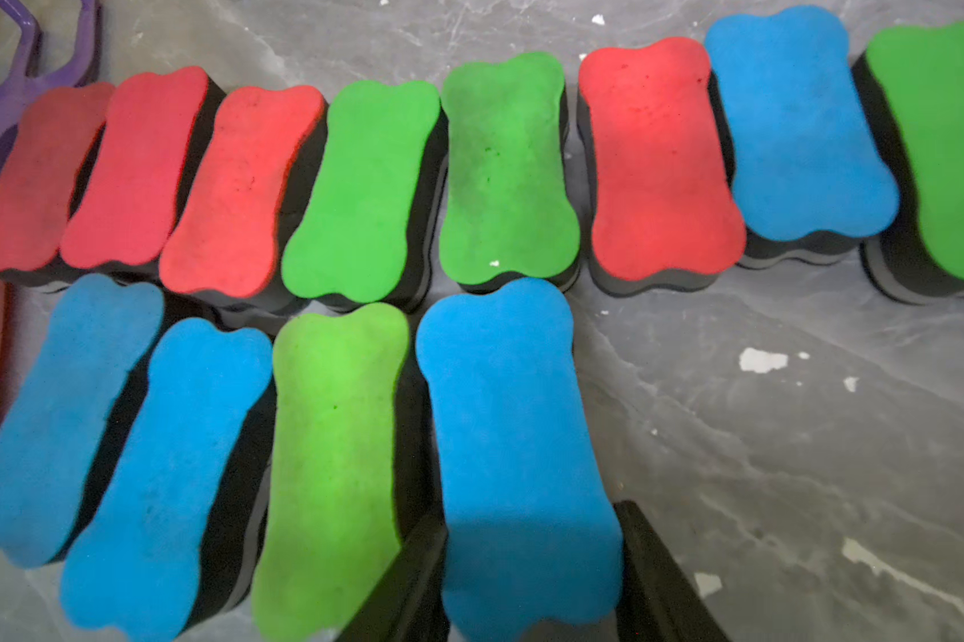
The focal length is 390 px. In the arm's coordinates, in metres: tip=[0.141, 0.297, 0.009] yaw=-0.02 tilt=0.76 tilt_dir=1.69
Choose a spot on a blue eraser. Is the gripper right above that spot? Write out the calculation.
Blue eraser: pixel (513, 420)
Spot straight below the gripper: (529, 522)
Offset right in the image ≈ -0.001 m
Offset up in the image ≈ 0.023 m
Image right, in the arm's axes = (cos(yaw), sin(yaw)) = (cos(-0.02), sin(-0.02)) = (1.000, -0.020)
Image up, in the arm's axes = (-sin(yaw), cos(yaw)) = (0.020, 1.000)
Move = offset right * image right + offset up * image up = -0.001 * (1.000, -0.020) + 0.023 * (0.020, 1.000) = (-0.001, 0.023) m
New position = tip + move = (0.141, 0.297) + (-0.001, 0.023) = (0.140, 0.320) m
Length of the move = sqrt((-0.001)^2 + 0.023^2) = 0.023 m
Lined up (within 0.02 m)? 0.023 >= 0.02, so no
